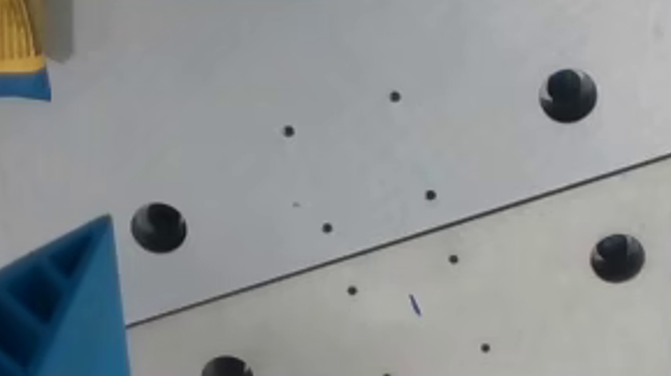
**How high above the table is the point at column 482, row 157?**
Its height is 0.000 m.

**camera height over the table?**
It's 0.424 m up.

